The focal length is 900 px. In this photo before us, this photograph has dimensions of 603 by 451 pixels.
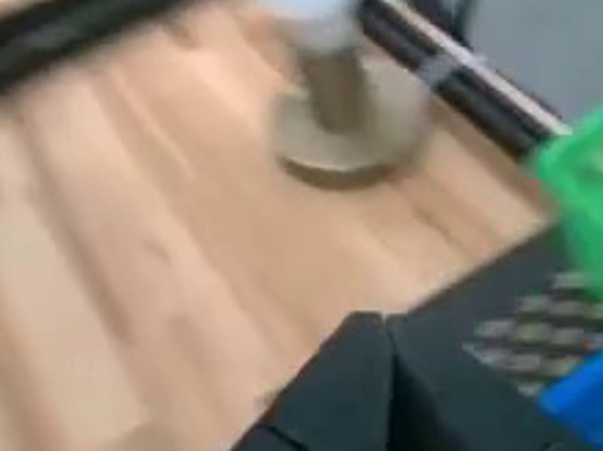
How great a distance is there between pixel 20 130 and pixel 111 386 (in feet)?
0.76

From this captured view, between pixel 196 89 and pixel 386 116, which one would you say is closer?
pixel 386 116

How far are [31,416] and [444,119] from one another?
0.30 m

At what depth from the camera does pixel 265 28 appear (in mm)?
647

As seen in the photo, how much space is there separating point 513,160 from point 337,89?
112mm

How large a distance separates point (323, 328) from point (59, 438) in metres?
0.14

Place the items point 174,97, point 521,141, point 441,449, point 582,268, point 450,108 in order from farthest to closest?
point 174,97, point 450,108, point 521,141, point 582,268, point 441,449

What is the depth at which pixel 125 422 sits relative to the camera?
1.495ft

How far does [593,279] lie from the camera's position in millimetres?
289

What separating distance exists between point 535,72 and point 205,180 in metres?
1.37

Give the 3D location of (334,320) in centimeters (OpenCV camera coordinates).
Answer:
(1.8, 5.0, 47.3)

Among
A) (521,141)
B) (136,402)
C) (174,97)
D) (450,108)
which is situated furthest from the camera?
(174,97)

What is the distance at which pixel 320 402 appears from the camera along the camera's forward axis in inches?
3.11

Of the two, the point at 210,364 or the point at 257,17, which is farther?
the point at 257,17

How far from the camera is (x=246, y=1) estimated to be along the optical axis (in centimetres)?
67.4

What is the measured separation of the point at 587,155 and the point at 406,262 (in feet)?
0.75

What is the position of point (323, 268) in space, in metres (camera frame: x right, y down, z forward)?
(0.013, 0.023, 0.498)

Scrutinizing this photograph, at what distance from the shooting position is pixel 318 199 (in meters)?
0.53

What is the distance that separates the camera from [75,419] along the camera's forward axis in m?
0.46

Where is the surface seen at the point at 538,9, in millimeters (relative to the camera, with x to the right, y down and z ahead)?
(516, -471, 1917)

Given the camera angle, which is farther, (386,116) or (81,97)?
(81,97)

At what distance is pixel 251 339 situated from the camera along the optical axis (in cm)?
47.4

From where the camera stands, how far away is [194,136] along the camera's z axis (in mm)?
585
